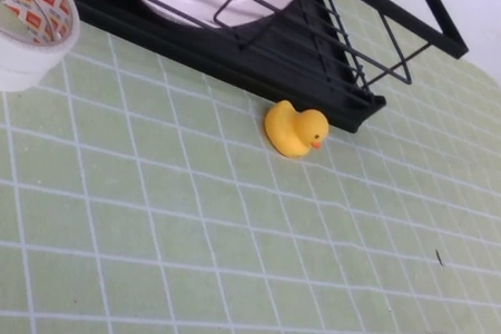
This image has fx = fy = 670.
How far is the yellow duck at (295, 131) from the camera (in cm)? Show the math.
Actual size ≈ 5.2 cm
Edges: (264, 121), (323, 140)
Size in the image = √((323 - 264)² + (140 - 121)²) = 62 px
Depth = focal length × actual size / size in the image = 670 × 5.2 / 62 = 56.2 cm
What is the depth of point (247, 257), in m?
0.48
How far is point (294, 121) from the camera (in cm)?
57.0
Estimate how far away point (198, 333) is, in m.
0.41
